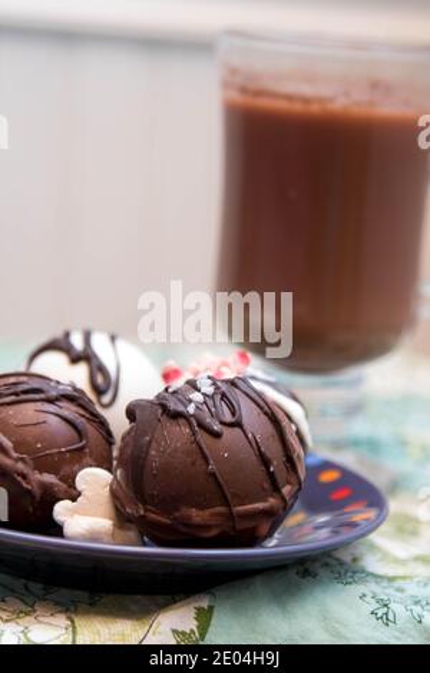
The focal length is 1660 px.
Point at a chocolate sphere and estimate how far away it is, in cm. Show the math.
Position in the image: (208, 464)
Opposite edges: (112, 483), (303, 447)
Apparent size = √((303 - 112)² + (483 - 447)²) = 194 px
Physical size ≈ 5.3 cm
Distance = focal length × physical size / apparent size = 1660 × 5.3 / 194 = 45.4 cm
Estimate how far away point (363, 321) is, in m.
0.618
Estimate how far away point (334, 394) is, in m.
0.636
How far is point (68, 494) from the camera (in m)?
0.460
